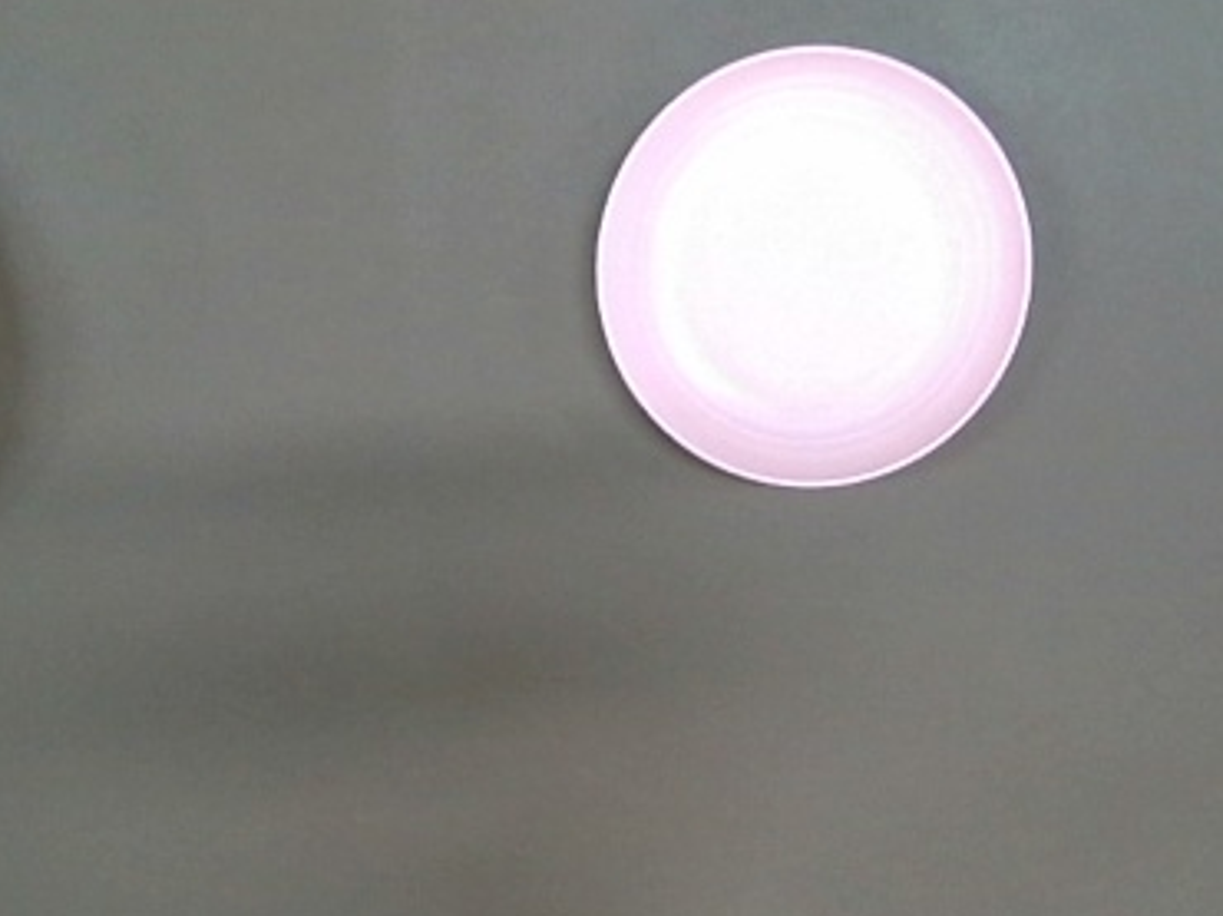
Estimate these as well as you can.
[request] Is the pink plate near column 818, row 246 too wide to fit between gripper fingers that open to 30 cm? True or false?
[reply] False.
[request] Which way must the pink plate near column 818, row 246 move to be centred horizontally in the photo, right or left?
[reply] Left.
